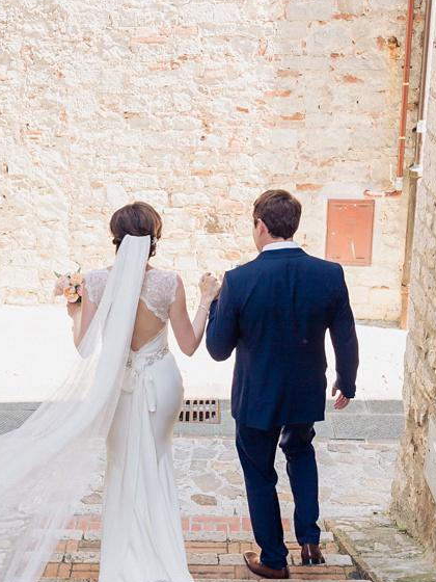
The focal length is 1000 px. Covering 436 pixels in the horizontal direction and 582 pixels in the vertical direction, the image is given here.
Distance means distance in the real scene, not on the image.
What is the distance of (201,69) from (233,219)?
1.53 m

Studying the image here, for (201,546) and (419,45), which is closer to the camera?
(201,546)

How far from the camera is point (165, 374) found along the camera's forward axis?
4497 millimetres

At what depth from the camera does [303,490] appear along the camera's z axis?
4.74 m

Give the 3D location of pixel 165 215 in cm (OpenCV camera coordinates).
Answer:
(-53, -76, 1024)

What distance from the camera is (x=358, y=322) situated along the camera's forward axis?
10301 mm

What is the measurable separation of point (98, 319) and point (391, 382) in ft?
17.0

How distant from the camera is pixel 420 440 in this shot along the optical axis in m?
5.68

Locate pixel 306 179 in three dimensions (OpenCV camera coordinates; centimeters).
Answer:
(89, -112, 1006)

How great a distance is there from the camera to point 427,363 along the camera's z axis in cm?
558

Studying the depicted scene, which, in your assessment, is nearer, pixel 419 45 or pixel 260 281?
pixel 260 281

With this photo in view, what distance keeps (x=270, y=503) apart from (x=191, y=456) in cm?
323

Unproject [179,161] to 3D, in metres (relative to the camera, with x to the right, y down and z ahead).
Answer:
(-0.39, -1.29, 10.07)

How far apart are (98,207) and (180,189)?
34.1 inches

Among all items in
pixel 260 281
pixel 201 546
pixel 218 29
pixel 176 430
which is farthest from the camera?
pixel 218 29

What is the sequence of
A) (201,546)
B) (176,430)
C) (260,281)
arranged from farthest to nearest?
(176,430) → (201,546) → (260,281)

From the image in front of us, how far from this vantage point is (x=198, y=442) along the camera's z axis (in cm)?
806

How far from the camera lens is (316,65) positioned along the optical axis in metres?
9.73

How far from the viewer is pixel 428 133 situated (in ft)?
18.9

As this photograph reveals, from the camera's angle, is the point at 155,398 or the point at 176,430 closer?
the point at 155,398

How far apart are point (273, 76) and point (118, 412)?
19.6 ft

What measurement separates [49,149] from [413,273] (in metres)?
5.11

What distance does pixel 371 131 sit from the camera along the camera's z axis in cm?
987
